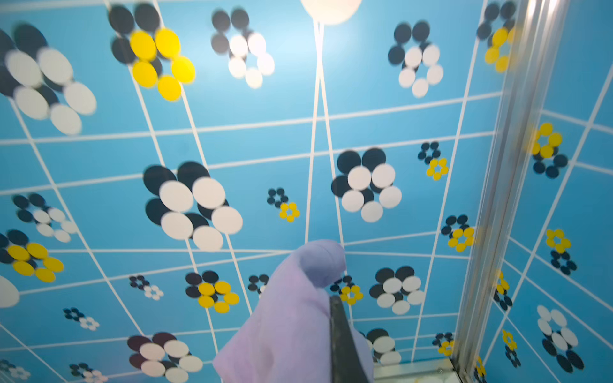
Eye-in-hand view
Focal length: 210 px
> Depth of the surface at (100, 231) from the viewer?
About 38.7 centimetres.
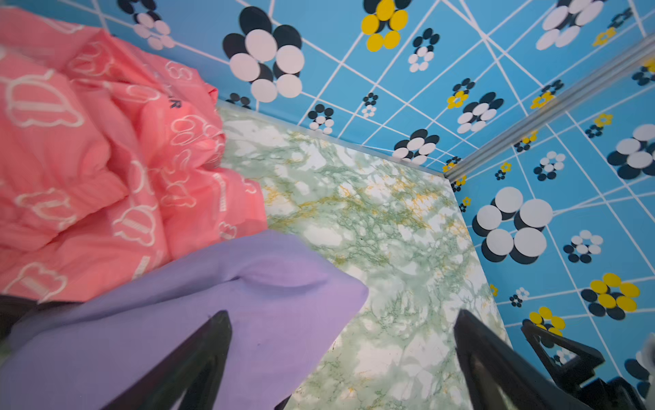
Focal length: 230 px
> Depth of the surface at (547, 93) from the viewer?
About 62.5 centimetres.
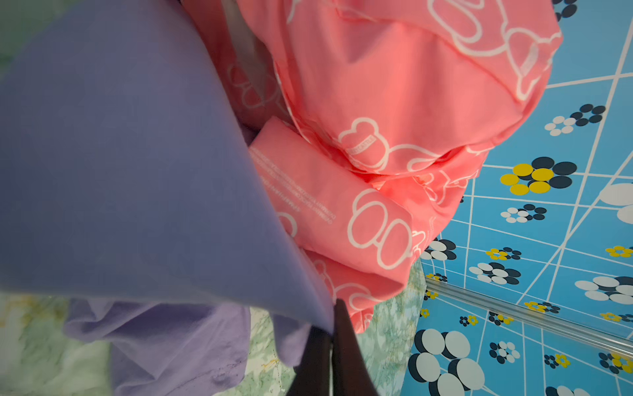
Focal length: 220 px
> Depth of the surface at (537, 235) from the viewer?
About 56.1 centimetres.
